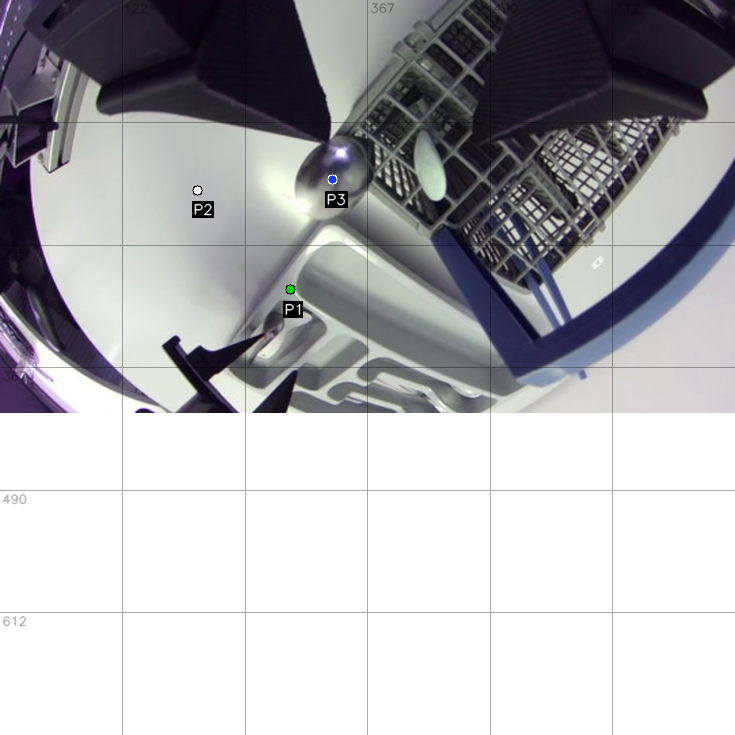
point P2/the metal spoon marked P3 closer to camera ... the metal spoon marked P3
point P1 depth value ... 10.6 inches
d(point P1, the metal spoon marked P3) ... 7.4 inches
